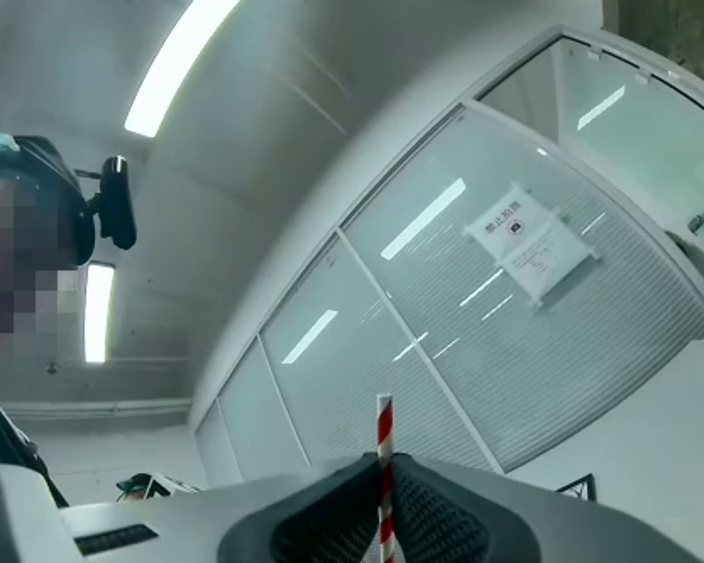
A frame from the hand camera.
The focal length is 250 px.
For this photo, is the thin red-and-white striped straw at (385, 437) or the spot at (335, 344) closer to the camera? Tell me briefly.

Looks like the thin red-and-white striped straw at (385, 437).

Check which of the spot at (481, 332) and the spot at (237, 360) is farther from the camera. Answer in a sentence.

That's the spot at (237, 360).

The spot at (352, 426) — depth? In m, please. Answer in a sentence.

Its depth is about 1.27 metres.

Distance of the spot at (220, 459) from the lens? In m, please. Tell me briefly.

About 2.19 metres from the camera.

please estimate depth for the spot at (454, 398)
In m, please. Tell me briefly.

0.98 metres or so.

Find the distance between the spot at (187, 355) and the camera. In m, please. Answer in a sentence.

I'd say 3.05 metres.

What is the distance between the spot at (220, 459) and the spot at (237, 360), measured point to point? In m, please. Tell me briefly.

Somewhere around 1.19 metres.

